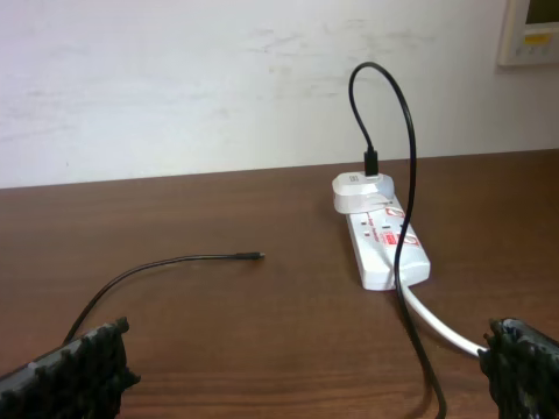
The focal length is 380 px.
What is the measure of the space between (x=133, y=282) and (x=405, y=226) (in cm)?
28.4

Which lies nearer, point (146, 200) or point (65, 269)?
point (65, 269)

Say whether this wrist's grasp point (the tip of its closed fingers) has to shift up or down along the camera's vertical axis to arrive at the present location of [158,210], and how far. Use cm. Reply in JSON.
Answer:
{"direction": "up", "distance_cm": 3.4}

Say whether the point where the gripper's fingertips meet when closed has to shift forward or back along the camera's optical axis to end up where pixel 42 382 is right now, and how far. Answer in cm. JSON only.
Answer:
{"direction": "back", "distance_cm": 2.6}

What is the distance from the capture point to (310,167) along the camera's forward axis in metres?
0.627

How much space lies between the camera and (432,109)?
0.580 metres

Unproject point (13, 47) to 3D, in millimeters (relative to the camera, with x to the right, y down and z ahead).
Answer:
(-373, -229, 556)

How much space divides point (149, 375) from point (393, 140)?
485 millimetres

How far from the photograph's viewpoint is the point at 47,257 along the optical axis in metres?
0.461

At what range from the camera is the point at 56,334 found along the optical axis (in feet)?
1.145

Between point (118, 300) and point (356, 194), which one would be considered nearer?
point (118, 300)

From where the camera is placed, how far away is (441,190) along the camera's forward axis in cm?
51.5

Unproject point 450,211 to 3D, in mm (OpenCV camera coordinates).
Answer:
(216, 2, 463)

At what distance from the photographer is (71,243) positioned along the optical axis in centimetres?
48.5

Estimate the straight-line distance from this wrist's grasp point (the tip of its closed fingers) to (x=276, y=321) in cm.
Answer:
24.6

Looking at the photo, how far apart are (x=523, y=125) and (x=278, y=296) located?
0.509 meters

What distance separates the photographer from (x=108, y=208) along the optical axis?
1.839ft

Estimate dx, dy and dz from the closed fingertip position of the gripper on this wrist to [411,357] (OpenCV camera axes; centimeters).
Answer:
(9.5, 8.0, 18.9)

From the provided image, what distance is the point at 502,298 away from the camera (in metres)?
0.326

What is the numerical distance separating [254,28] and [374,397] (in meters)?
0.483

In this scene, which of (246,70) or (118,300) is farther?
(246,70)

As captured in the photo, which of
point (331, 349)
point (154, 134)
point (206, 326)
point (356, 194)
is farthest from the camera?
point (154, 134)

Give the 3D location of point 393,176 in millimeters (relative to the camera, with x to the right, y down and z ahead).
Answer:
(174, -51, 567)

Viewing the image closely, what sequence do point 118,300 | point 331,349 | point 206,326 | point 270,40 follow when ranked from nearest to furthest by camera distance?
point 331,349
point 206,326
point 118,300
point 270,40

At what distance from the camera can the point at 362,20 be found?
52.1 cm

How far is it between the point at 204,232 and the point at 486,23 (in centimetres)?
48.8

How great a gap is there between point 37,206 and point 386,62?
22.16 inches
